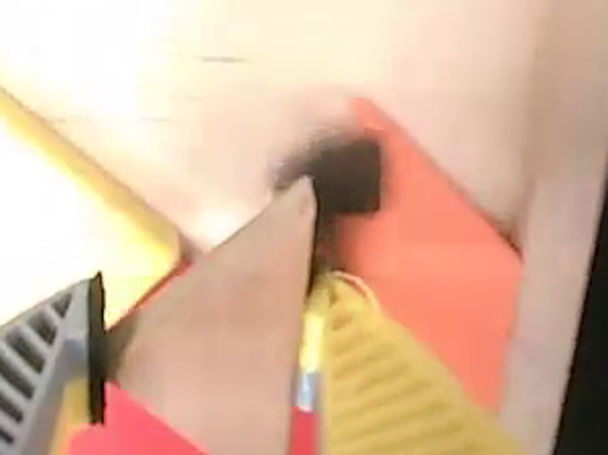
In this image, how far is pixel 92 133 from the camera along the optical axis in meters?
0.12

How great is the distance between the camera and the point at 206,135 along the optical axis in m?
0.13

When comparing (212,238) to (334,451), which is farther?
(212,238)

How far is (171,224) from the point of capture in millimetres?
134

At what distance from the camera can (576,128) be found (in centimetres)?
13.1

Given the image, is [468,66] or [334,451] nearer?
[334,451]

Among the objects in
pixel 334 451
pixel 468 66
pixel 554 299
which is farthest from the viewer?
pixel 554 299

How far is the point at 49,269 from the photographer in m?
0.13

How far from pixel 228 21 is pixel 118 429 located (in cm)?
7.0

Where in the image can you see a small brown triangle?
[220,350]

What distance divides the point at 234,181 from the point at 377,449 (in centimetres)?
4.6

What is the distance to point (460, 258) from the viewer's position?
0.14 meters

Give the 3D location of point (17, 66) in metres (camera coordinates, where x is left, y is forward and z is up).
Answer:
(0.038, 0.118, 0.021)

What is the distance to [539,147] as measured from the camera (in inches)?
5.19

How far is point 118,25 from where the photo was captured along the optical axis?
0.12 m

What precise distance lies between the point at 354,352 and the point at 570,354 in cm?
5.2

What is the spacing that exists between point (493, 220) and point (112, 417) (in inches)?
2.60

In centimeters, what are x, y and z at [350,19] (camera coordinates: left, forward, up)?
(-0.6, 12.2, 2.7)
